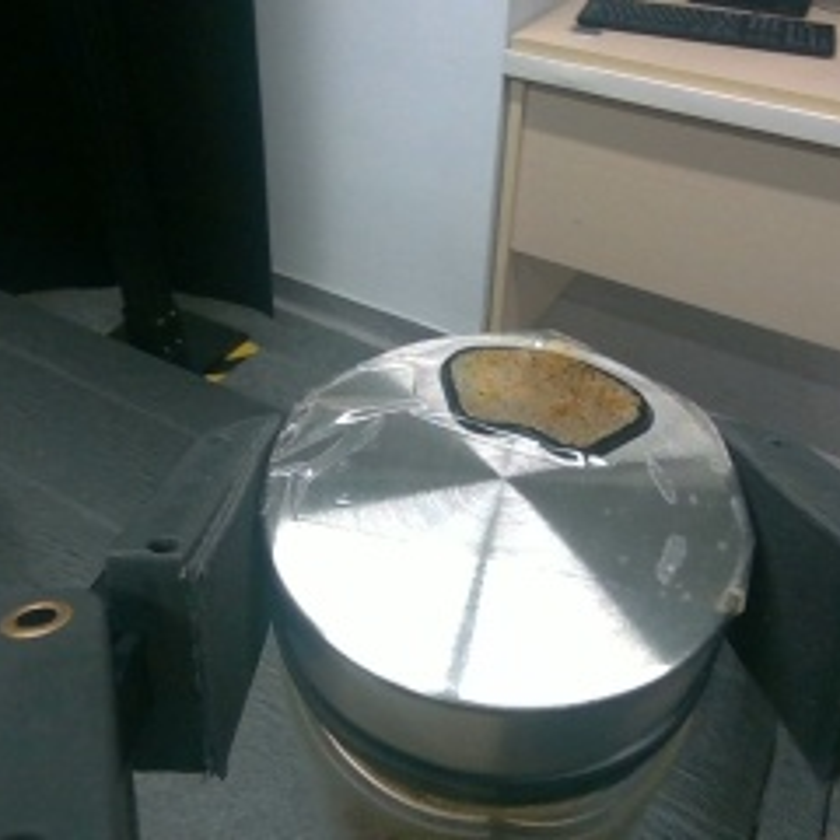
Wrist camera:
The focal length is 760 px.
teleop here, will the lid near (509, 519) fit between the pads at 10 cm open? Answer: Yes
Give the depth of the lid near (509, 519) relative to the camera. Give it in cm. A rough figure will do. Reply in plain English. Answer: Approximately 9 cm.
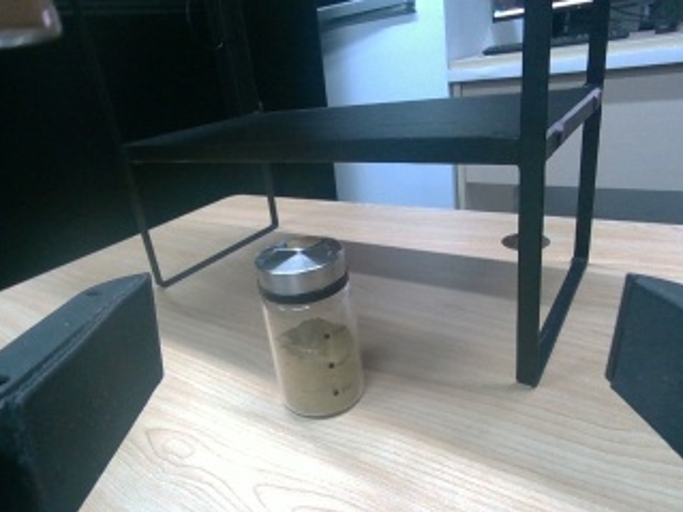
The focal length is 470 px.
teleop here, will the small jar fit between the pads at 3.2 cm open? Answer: No
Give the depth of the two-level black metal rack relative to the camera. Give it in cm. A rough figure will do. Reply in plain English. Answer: Approximately 35 cm.
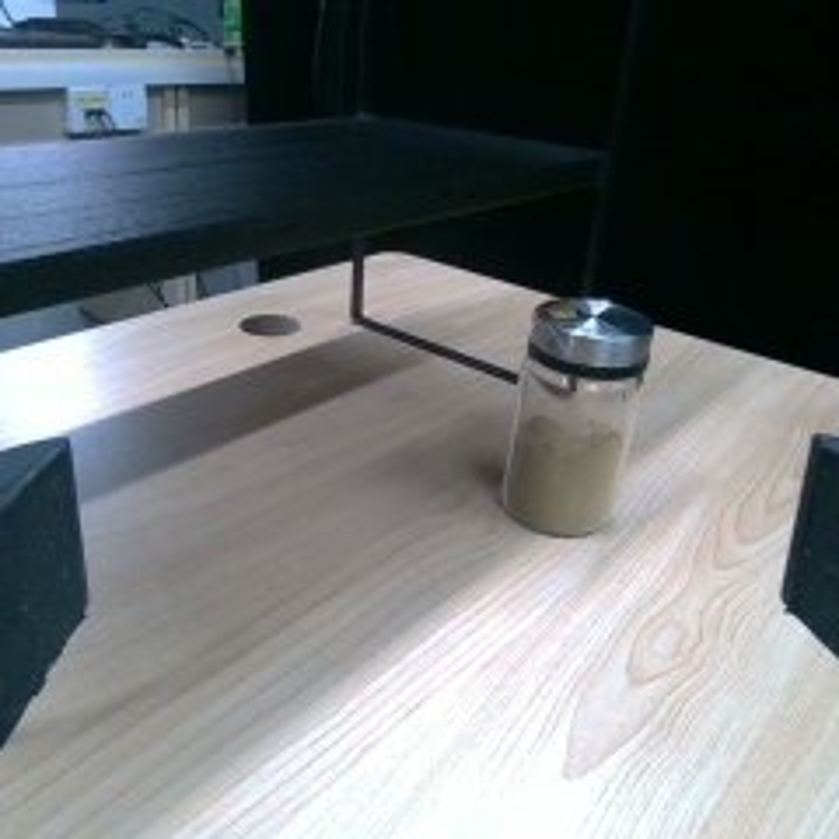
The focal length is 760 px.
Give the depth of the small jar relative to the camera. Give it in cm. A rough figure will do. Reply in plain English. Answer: Approximately 43 cm.
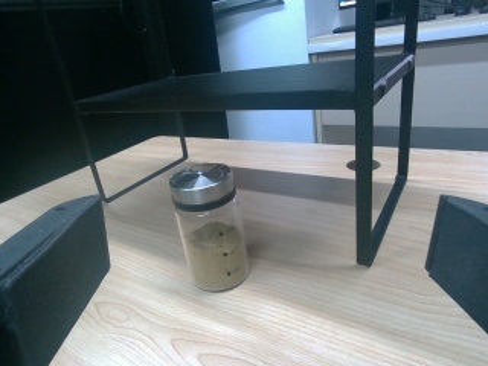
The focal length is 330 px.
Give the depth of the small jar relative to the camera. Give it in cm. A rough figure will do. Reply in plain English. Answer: Approximately 35 cm.
